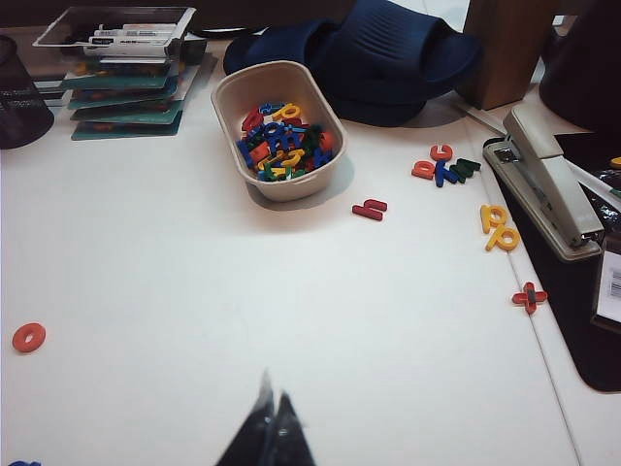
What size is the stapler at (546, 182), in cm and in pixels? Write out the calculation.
Real size ≈ 15.3 cm
Edges: (503, 124), (599, 253)
Size in pixels = sqrt((599 - 503)^2 + (253 - 124)^2) = 161 px
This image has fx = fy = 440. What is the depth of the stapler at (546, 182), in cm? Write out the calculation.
Depth = focal length * real size / size in pixels = 440 * 15.3 / 161 = 41.8 cm
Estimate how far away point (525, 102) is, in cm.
55.6
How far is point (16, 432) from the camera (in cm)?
32.2
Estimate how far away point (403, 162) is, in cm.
49.1
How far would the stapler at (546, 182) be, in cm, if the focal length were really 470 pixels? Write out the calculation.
Depth = focal length * real size / size in pixels = 470 * 15.3 / 161 = 44.7 cm
